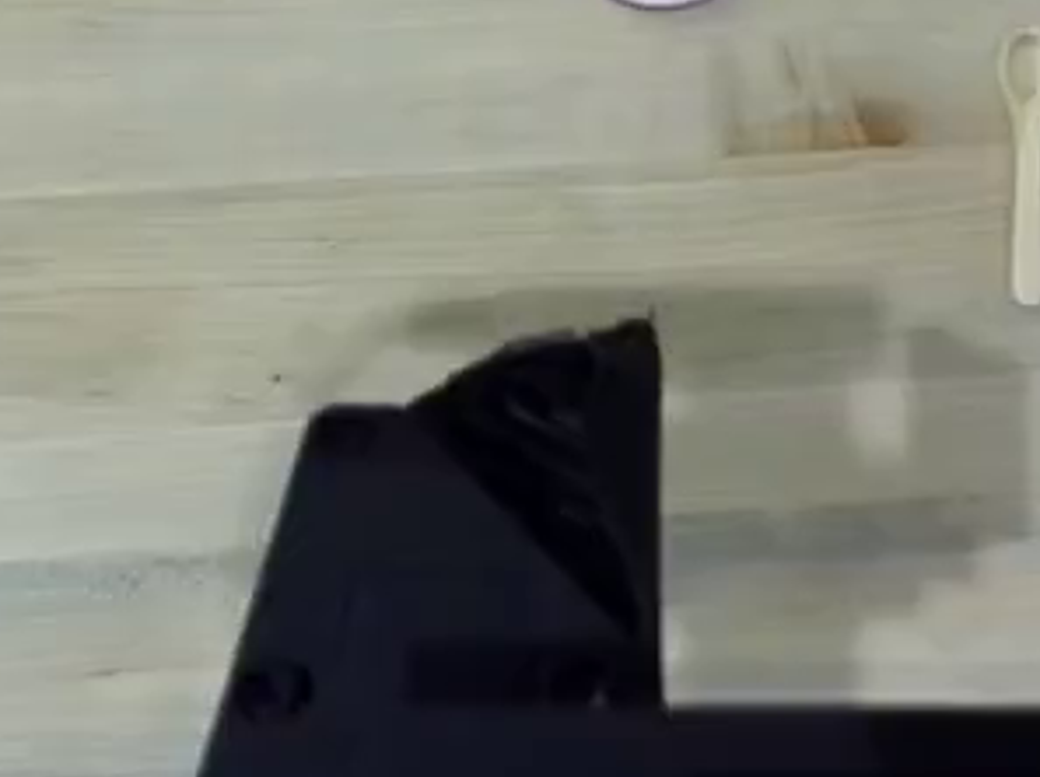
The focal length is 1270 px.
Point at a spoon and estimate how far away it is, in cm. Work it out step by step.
Location: (1034, 54)
Opposite edges: (1029, 29), (1029, 302)
Apparent size = 302 - 29 = 273 px
Actual size: about 10.9 cm
Distance = focal length * actual size / apparent size = 1270 * 10.9 / 273 = 50.7 cm
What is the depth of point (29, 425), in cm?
48.1
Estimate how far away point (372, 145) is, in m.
0.496
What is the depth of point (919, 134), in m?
0.504
